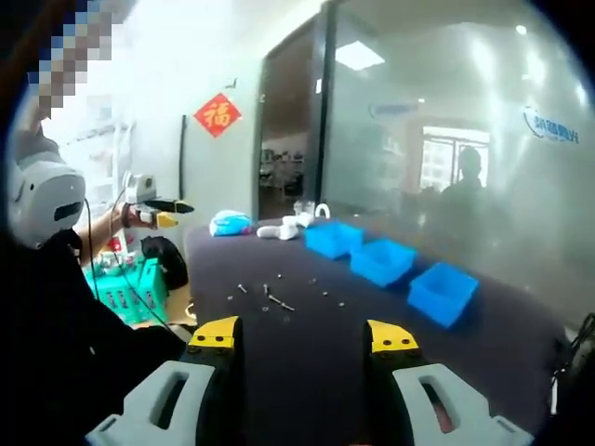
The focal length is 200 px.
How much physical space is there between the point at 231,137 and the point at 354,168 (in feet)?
4.16

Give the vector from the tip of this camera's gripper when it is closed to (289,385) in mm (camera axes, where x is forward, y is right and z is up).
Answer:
(55, -34, -133)

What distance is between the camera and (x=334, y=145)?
3.067 feet

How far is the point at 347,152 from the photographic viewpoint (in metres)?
0.88

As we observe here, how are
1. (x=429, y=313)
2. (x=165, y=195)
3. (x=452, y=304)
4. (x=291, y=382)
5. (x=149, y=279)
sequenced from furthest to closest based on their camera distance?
(x=165, y=195) > (x=149, y=279) > (x=429, y=313) > (x=452, y=304) > (x=291, y=382)

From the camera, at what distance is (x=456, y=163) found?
1.588 ft

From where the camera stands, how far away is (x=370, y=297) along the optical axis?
36.7cm

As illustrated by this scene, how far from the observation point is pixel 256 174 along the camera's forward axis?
1.77m

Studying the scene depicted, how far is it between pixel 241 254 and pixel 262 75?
1846 mm

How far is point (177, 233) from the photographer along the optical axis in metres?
1.57

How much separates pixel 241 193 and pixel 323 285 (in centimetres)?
158.3

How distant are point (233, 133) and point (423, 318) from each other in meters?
1.85

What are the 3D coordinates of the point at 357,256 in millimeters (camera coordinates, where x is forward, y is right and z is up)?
(446, 114, -64)

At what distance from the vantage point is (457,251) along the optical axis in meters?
0.53

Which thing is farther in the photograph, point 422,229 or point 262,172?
point 262,172

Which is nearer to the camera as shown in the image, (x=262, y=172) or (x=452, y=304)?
(x=452, y=304)

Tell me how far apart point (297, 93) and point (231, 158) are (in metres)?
0.83

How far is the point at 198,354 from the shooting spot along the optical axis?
0.200 ft

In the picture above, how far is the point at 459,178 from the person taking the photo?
486 mm

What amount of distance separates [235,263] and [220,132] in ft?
5.00

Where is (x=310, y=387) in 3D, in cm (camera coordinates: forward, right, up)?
(18.1, 0.2, -19.1)

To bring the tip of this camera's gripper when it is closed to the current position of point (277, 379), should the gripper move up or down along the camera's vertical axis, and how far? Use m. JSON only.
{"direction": "down", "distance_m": 0.130}

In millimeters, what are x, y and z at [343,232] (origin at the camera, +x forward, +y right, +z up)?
(666, 120, -12)

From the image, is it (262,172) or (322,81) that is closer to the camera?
(322,81)

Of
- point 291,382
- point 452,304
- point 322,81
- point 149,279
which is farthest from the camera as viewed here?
point 149,279

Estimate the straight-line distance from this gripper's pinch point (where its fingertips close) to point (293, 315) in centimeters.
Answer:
20.7

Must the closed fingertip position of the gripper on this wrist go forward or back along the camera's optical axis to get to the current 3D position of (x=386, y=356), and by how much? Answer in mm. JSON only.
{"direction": "back", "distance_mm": 60}
